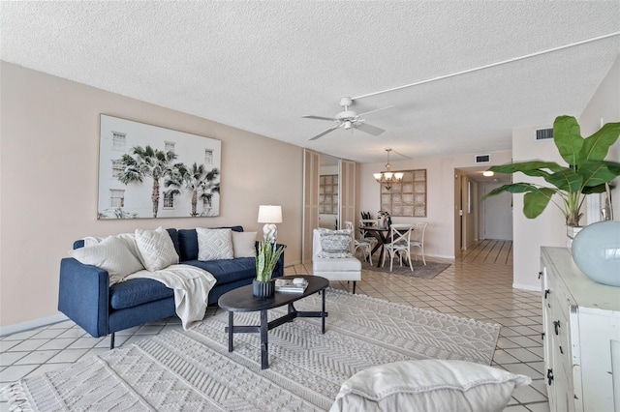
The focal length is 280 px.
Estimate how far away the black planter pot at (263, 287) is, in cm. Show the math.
Edge pixels: (252, 288), (275, 288)
Physical size ≈ 19.0 cm
Size in pixels = 275 − 252 = 23 px
Distance = focal length × physical size / size in pixels = 280 × 19.0 / 23 = 231.3 cm
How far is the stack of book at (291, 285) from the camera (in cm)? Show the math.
Edge pixels: (274, 284), (308, 284)
Physical size ≈ 31.5 cm
Size in pixels = 308 − 274 = 34 px
Distance = focal length × physical size / size in pixels = 280 × 31.5 / 34 = 259.4 cm
